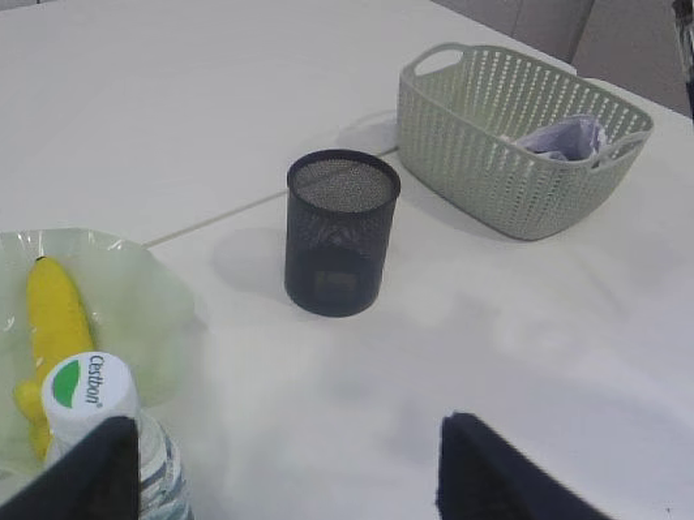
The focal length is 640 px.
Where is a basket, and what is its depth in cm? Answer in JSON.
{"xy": [487, 144], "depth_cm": 54.1}
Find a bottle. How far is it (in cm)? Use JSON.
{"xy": [165, 519], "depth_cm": 27.2}
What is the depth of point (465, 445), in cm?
10.4
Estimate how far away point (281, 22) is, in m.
0.920
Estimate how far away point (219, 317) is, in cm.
50.0
